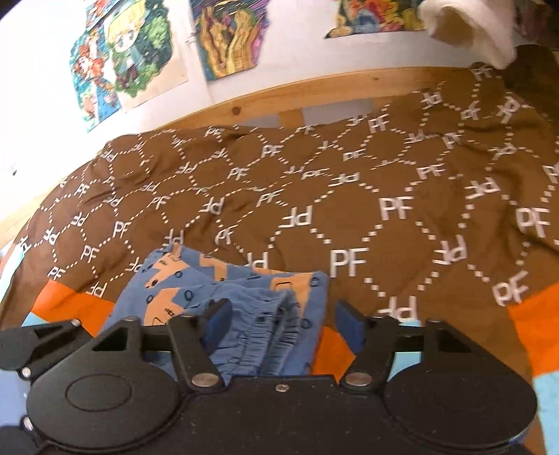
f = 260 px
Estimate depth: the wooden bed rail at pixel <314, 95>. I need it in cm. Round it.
It's roughly 42cm from the lens.
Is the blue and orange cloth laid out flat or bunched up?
It is bunched up and loosely folded.
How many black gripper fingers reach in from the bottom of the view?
There are two black gripper fingers.
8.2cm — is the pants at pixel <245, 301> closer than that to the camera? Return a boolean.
false
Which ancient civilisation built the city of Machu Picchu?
The Inca
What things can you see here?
I can see a brown patterned cover, a blue and orange piece of clothing or cloth, a wooden rail, colourful pictures on a white wall, some pale fabric and a black gripper.
